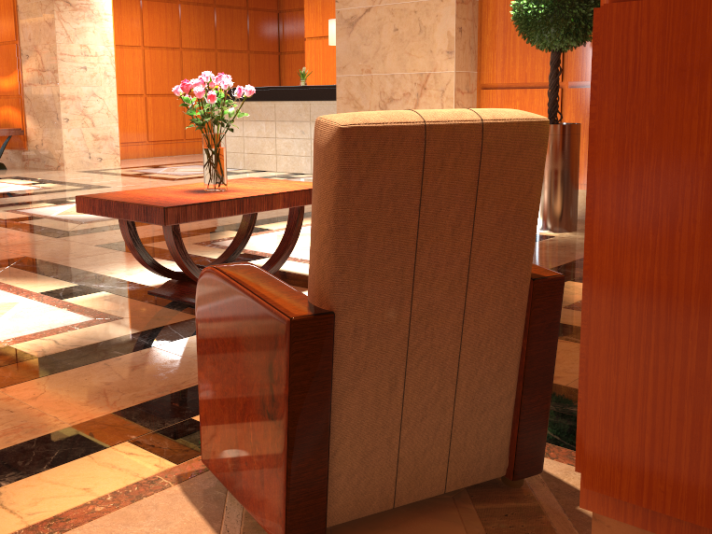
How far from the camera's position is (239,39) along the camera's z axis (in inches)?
605

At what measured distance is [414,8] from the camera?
7.00 metres

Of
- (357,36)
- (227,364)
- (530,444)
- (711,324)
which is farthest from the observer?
(357,36)

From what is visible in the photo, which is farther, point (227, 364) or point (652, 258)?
point (227, 364)

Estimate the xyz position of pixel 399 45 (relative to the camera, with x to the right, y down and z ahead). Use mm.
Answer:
(382, -1932, 7164)

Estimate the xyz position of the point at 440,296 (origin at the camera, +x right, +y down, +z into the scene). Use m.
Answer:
(0.18, 0.06, 1.81)

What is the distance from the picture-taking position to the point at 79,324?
370 cm

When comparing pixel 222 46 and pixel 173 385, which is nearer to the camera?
pixel 173 385

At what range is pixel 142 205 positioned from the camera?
3649 mm

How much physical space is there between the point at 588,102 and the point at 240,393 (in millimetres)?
5266

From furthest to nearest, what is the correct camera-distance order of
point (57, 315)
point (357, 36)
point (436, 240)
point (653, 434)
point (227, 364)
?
point (357, 36) → point (57, 315) → point (227, 364) → point (436, 240) → point (653, 434)

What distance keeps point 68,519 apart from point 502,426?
3.51 feet

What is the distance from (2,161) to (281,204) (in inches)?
412

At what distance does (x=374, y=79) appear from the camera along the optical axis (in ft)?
24.3

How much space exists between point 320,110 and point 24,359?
304 inches

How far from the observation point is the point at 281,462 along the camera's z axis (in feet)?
5.69

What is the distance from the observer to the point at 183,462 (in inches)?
90.7

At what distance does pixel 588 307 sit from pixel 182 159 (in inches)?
515

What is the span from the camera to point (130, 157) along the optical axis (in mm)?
13928

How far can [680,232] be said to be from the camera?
118 cm

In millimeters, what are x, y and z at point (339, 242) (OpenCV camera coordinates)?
(-33, -49, 1636)

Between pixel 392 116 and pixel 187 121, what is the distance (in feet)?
44.7

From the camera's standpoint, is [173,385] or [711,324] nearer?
[711,324]
